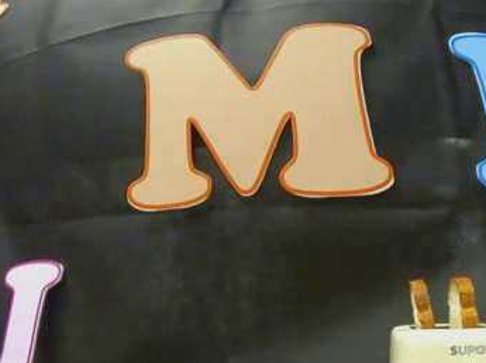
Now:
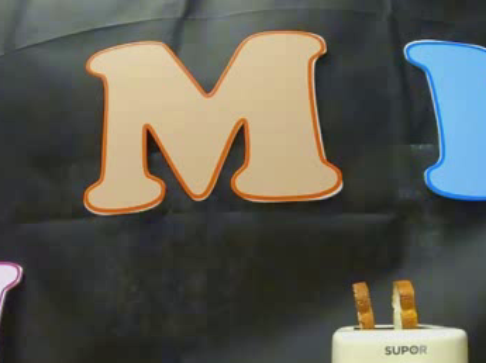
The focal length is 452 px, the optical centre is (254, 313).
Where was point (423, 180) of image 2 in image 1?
[475, 175]
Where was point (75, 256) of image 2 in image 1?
[118, 254]
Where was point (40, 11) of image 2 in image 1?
[73, 7]
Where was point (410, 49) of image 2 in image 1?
[455, 42]
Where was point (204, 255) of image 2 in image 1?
[252, 252]
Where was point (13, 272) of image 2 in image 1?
[53, 270]
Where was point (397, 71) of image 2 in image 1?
[443, 63]
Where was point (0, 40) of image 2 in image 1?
[33, 36]
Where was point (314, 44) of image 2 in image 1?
[359, 36]
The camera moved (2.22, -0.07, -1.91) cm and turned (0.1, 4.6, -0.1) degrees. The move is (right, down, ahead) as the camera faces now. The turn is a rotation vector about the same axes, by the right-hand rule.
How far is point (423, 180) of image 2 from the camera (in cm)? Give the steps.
Match in image 1: (475, 175)
Lens distortion: too large to triangulate
Depth: about 66.4 cm
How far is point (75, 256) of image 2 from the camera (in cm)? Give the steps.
Match in image 1: (118, 254)
Lens distortion: too large to triangulate
Depth: about 72.1 cm
